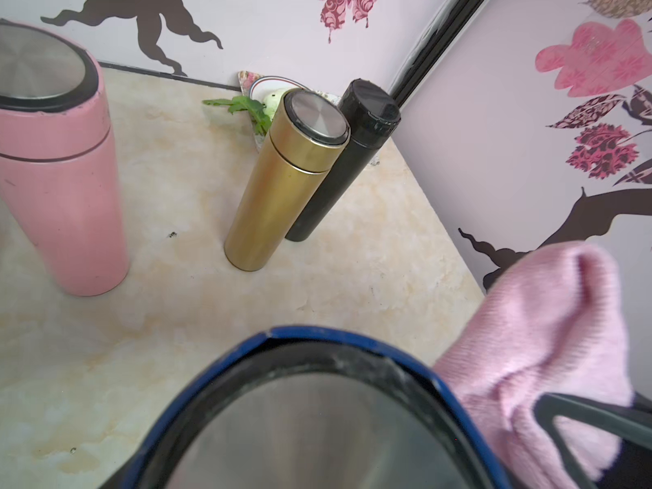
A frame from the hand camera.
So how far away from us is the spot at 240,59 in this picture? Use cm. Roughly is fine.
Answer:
52 centimeters
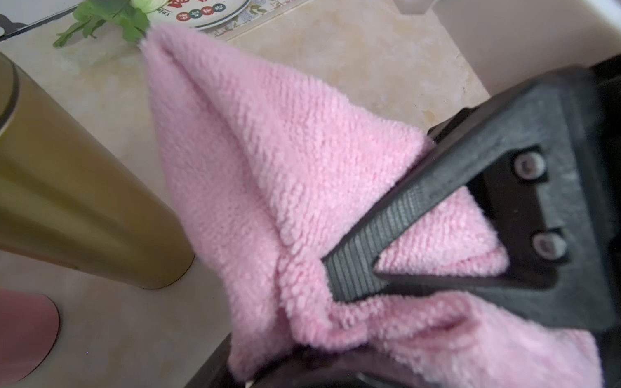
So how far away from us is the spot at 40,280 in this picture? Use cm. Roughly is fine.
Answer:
26 centimeters
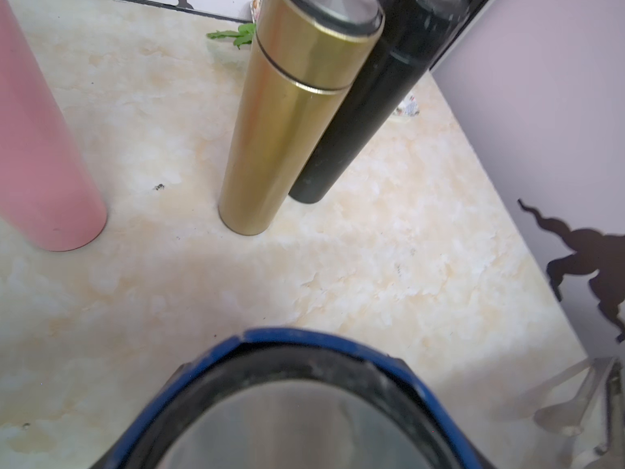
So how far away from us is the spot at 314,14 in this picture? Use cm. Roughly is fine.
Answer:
12 centimeters
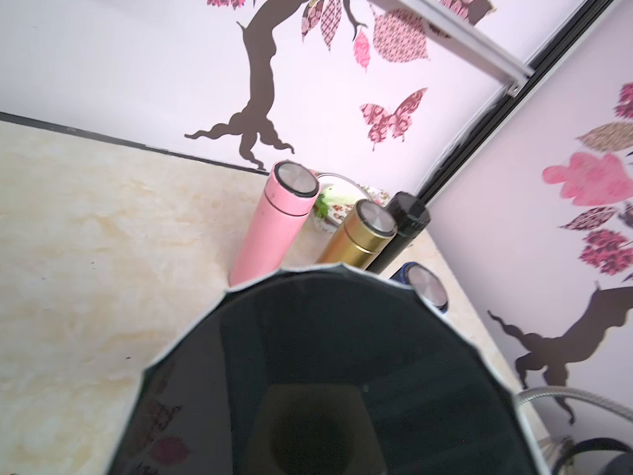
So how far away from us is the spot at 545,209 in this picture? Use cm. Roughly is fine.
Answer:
68 centimeters
